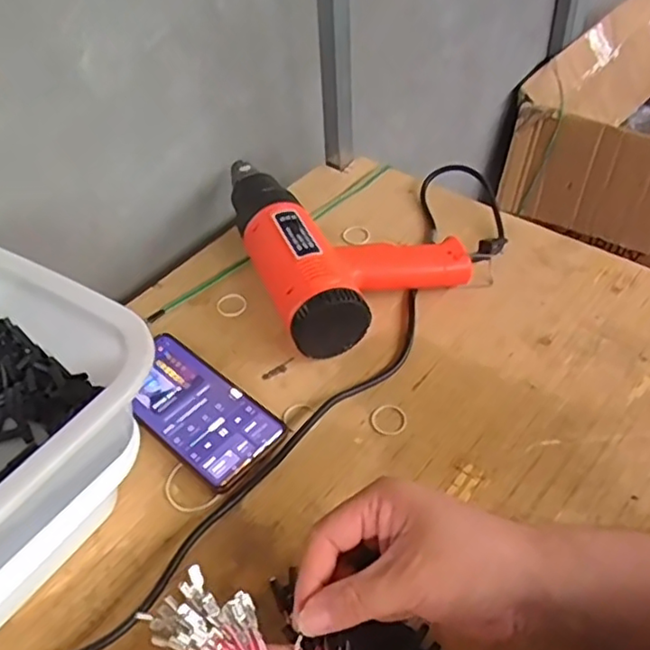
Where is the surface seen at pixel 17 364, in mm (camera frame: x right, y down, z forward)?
(-220, 28, 460)

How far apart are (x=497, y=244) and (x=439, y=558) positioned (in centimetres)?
37.9

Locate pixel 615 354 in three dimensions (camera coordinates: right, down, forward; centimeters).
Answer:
(25.4, 2.6, 56.2)

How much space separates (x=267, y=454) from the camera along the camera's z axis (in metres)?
0.502

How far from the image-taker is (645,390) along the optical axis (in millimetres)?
534

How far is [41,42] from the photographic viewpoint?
54.2 centimetres

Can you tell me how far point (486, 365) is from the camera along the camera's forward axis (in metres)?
0.565

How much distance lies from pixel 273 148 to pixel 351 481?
1.588 feet

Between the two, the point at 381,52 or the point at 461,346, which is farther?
the point at 381,52

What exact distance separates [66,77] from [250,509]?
0.406m

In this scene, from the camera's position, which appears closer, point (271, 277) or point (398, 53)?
point (271, 277)

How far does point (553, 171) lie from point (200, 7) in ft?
3.053

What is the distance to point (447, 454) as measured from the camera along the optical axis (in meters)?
0.506

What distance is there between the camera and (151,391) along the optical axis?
548 mm

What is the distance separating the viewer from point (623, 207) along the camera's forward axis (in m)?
1.312

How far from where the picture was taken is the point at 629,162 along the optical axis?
1.278 meters

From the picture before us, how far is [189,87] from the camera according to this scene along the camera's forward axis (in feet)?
2.224

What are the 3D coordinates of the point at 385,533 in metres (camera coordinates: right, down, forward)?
(0.034, 0.115, 0.355)

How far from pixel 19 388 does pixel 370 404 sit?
269 mm

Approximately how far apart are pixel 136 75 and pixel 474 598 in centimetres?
54.6

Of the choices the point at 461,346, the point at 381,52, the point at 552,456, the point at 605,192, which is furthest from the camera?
the point at 605,192

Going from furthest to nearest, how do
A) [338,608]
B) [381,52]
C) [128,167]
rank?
[381,52] > [128,167] > [338,608]

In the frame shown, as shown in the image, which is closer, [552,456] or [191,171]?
[552,456]
